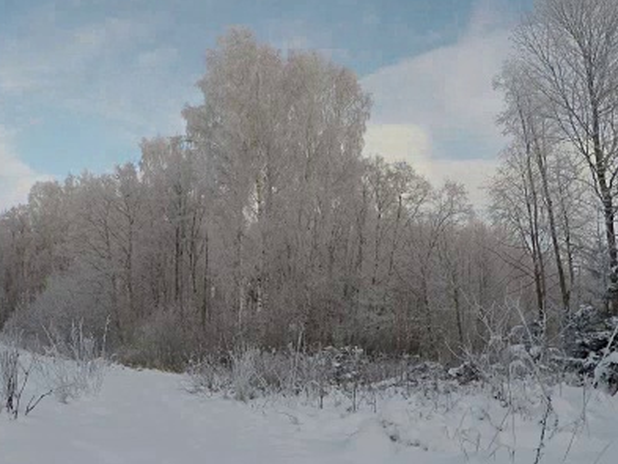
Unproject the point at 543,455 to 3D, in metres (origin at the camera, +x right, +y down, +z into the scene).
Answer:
(1.21, 1.16, 2.80)

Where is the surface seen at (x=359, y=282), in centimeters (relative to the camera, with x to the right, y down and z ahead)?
(184, 186, 1963)

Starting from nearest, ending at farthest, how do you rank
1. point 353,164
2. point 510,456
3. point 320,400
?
point 510,456 → point 320,400 → point 353,164

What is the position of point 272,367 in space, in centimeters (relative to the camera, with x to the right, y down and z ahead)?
(-66, 244, 949)

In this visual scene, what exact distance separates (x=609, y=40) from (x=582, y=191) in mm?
3785

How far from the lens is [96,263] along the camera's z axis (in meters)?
25.6

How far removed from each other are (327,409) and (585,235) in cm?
1244

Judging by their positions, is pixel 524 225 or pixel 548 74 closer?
pixel 548 74

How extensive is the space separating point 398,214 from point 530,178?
7426 mm

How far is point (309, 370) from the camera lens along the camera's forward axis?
8.85m

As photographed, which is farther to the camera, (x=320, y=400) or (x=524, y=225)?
(x=524, y=225)

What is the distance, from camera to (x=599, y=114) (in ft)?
43.6

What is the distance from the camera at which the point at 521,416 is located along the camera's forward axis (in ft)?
15.3

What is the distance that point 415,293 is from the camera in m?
21.2

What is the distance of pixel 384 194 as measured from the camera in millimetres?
24340

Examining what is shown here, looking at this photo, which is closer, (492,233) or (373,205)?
(373,205)

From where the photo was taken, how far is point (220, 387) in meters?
8.96

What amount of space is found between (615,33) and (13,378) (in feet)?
48.9

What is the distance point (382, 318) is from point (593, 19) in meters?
10.9

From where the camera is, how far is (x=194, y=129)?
20748 millimetres

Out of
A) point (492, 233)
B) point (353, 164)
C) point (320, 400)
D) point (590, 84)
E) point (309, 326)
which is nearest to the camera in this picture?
point (320, 400)

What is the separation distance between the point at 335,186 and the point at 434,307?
6.07 metres

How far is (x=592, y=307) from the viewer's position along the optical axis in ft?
34.2
